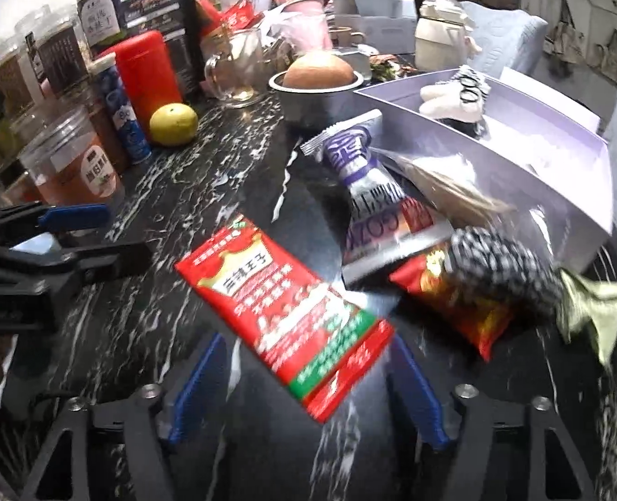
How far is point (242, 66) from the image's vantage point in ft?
1.018

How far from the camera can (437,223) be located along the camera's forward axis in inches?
5.60

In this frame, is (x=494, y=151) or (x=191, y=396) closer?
(x=191, y=396)

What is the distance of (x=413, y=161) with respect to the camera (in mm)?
135

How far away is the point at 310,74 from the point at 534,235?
23.0cm

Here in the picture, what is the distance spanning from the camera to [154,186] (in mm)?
253

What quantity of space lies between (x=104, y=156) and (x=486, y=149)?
0.321 meters

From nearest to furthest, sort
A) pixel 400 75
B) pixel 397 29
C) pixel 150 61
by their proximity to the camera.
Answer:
pixel 150 61, pixel 400 75, pixel 397 29

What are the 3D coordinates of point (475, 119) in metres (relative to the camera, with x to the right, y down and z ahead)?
(0.153, -0.121, 0.207)

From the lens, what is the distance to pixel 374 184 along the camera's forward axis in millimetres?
146

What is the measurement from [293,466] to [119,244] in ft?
0.433

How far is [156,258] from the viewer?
188 mm

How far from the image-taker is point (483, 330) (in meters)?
0.110

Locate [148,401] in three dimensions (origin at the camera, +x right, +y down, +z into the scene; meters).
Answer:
(-0.048, 0.045, 0.066)

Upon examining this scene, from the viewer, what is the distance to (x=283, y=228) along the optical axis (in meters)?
0.194

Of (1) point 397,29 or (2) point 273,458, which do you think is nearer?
(2) point 273,458

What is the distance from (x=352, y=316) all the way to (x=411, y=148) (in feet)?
0.450

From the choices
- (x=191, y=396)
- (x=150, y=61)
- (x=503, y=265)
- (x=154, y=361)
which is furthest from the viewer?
(x=150, y=61)

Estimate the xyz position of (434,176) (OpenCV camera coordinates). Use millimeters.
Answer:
(62, -37, 127)

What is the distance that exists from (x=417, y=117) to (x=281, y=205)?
12.0 centimetres

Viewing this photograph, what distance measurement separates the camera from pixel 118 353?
141mm

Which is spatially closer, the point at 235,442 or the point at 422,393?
the point at 422,393

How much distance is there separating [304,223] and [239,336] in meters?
0.089
